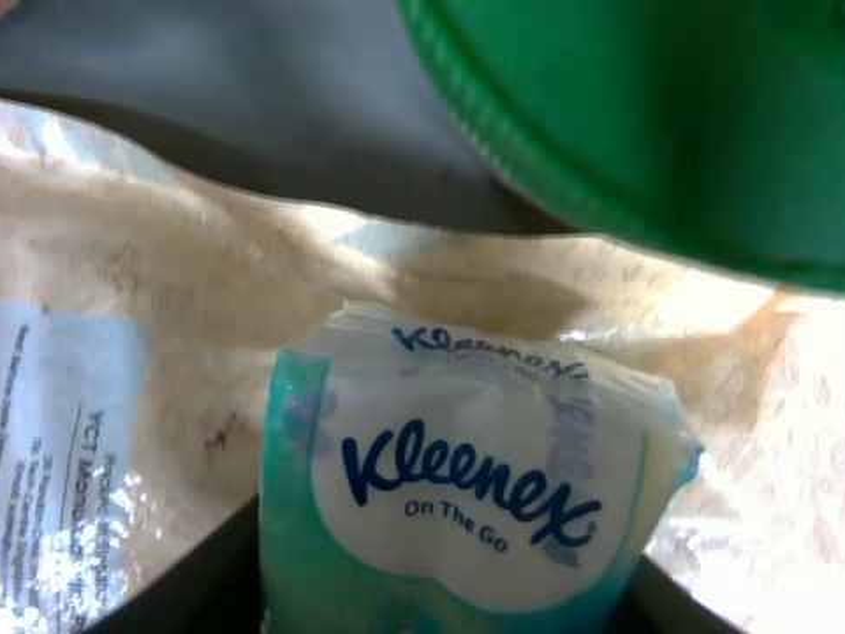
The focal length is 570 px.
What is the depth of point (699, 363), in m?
0.10
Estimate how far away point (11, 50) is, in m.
0.11
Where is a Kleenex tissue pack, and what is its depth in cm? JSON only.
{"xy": [479, 457], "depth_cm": 6.4}
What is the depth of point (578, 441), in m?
0.06
